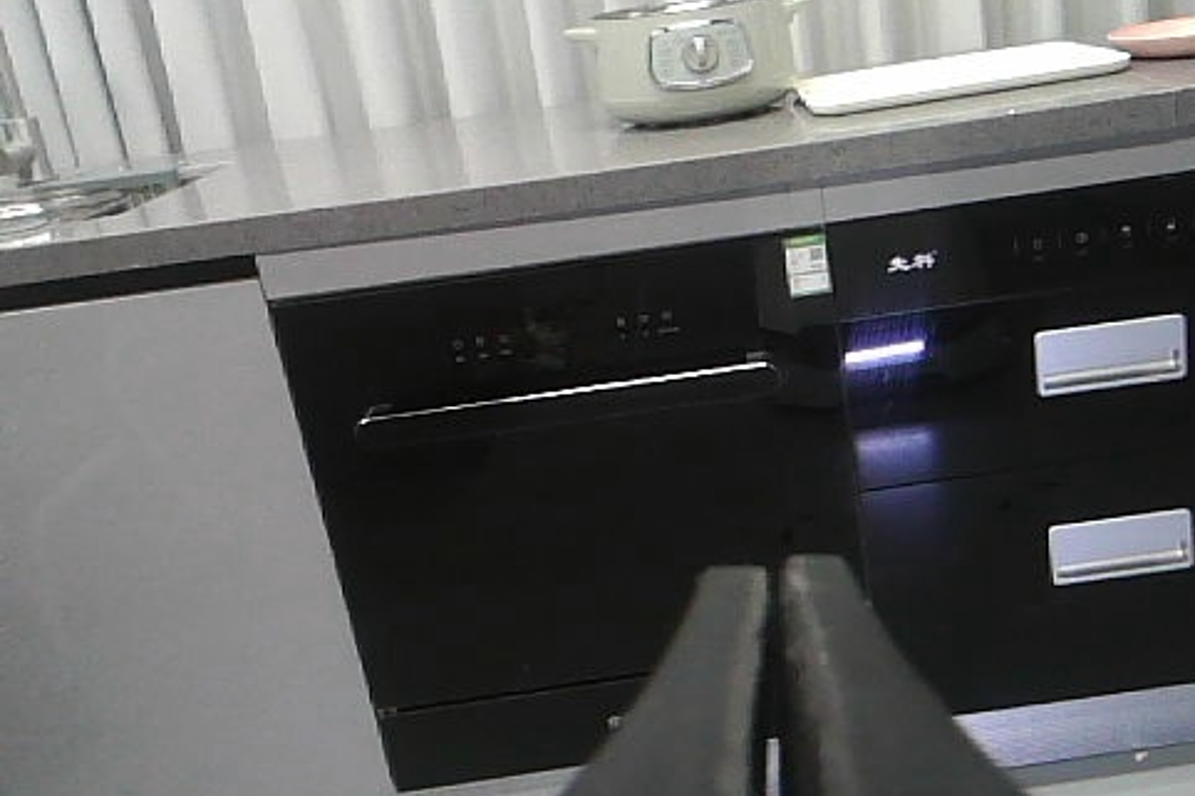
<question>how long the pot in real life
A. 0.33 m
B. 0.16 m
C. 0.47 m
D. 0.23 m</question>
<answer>D.</answer>
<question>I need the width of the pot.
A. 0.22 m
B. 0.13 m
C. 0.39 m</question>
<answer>B.</answer>
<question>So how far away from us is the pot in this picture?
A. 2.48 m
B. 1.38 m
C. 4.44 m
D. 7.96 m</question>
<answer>B.</answer>
